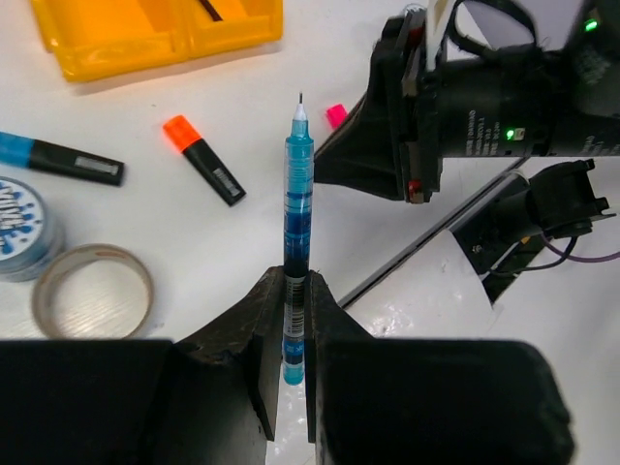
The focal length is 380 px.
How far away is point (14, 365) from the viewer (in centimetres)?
3.2

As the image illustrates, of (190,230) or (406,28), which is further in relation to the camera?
(190,230)

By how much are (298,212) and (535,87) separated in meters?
0.15

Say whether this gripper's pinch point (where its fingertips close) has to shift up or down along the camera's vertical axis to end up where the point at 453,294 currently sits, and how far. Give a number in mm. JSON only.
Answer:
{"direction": "down", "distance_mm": 59}

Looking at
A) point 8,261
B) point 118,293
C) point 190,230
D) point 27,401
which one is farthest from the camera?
point 190,230

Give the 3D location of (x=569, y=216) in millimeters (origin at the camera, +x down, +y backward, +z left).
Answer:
(-23, -437, -301)

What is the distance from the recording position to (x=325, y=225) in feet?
1.45

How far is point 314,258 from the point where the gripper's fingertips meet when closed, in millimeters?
275

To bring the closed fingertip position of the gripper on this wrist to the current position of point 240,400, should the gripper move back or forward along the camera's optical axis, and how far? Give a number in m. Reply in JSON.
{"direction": "back", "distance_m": 0.098}

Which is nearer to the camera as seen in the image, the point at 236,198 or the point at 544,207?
the point at 236,198

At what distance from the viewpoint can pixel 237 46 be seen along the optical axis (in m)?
0.43

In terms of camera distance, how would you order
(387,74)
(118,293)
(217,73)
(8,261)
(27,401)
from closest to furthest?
1. (27,401)
2. (387,74)
3. (8,261)
4. (118,293)
5. (217,73)

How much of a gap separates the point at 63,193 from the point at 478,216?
501mm

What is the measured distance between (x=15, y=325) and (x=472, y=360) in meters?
0.37

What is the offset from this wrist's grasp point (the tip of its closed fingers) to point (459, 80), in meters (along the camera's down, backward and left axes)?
(-0.098, -0.050, -0.085)

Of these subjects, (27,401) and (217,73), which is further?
(217,73)

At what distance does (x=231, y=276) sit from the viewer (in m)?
0.38

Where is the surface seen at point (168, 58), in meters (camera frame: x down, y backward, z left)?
(-0.180, -0.384, 0.144)

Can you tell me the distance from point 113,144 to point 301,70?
9.78 inches

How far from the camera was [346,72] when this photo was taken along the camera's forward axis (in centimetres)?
51.6

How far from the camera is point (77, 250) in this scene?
0.29 metres

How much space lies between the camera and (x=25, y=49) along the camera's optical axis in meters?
0.35

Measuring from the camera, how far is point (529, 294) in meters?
0.56

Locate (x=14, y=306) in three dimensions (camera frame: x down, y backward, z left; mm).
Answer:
(57, -301, 237)

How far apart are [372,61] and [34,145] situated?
0.30 m

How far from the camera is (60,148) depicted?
0.33 m

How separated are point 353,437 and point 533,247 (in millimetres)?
652
